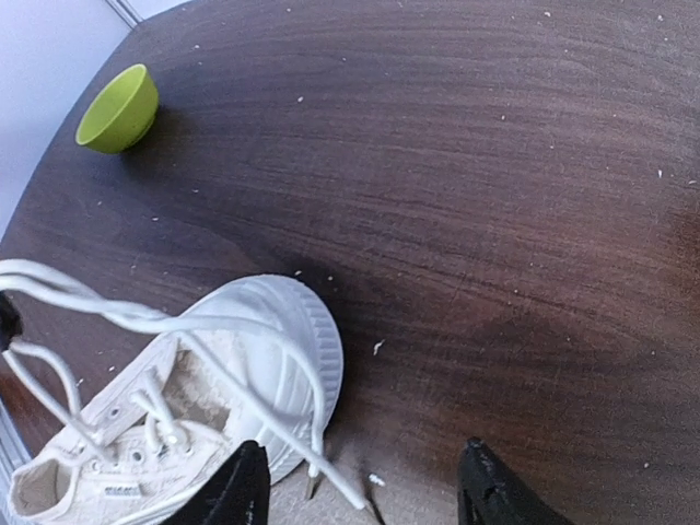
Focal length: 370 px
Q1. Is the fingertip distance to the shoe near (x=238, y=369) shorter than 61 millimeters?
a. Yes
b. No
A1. b.

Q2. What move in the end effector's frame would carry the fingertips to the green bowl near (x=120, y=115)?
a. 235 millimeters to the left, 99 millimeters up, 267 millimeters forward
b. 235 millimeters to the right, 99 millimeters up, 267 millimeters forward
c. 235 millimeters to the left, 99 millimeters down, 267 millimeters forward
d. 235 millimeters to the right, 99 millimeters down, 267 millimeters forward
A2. a.

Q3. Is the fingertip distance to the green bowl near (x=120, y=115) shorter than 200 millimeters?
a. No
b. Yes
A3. a.

